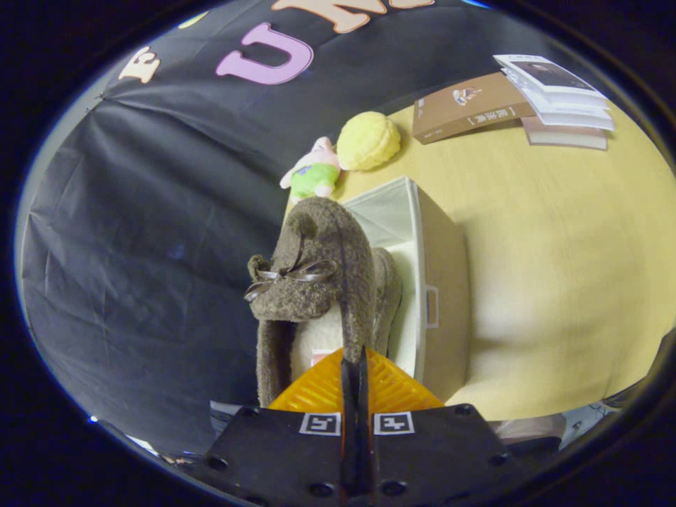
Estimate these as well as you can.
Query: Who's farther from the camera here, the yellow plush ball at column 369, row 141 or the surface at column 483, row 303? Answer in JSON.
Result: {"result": "yellow plush ball at column 369, row 141"}
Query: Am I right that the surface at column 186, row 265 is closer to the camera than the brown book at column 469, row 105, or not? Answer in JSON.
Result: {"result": false}
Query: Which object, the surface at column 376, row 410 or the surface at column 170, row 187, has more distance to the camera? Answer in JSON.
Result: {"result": "surface at column 170, row 187"}
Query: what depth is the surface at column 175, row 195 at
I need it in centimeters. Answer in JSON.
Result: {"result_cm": 72.4}
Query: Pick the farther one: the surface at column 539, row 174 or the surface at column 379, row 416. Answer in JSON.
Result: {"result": "surface at column 539, row 174"}
